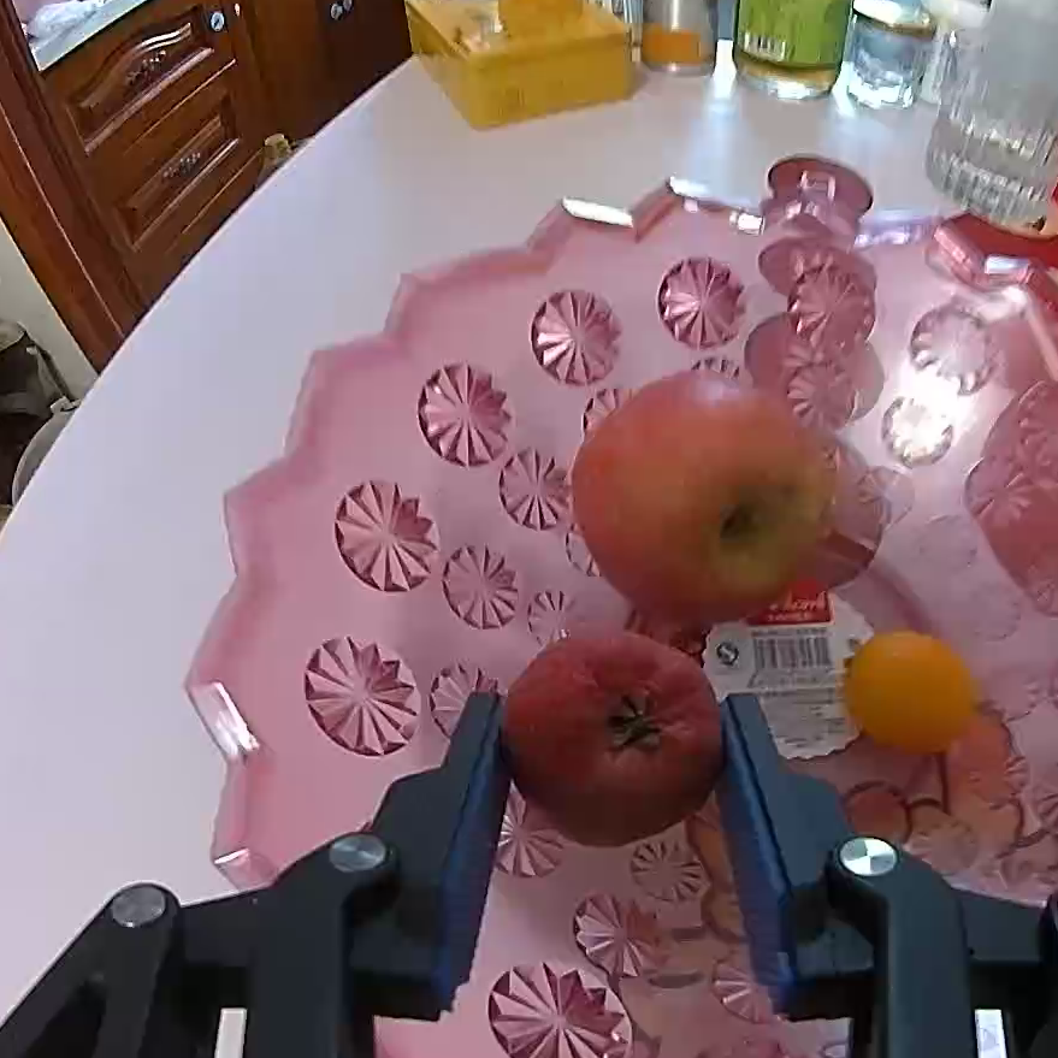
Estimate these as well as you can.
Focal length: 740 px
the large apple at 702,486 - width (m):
0.06
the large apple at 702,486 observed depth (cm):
17
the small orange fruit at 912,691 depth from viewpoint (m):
0.17
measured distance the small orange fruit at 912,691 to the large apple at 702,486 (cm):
7
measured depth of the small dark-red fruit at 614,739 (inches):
4
